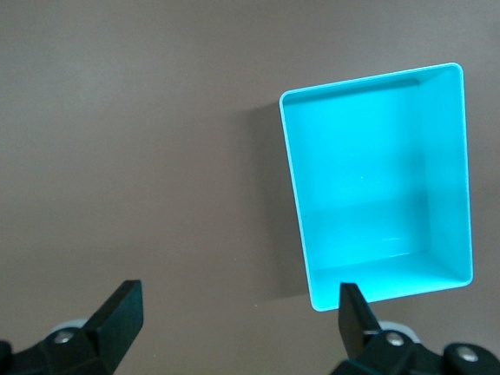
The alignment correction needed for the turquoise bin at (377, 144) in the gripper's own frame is 7.7 in to the right and 2.1 in up.
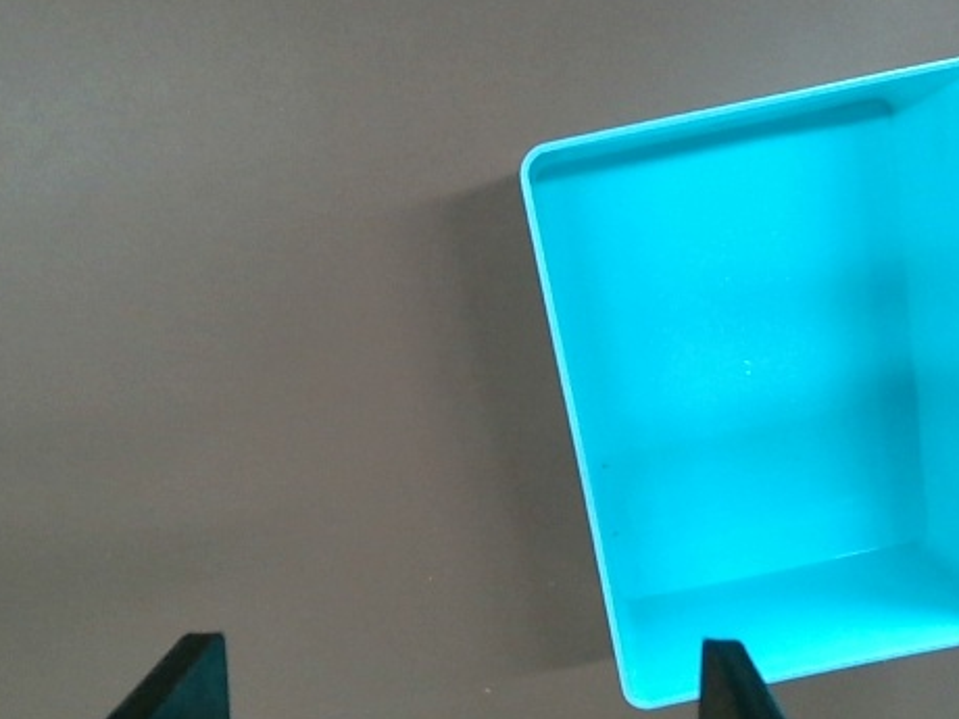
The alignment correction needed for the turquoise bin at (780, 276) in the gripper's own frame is 6.9 in to the right and 2.9 in up.
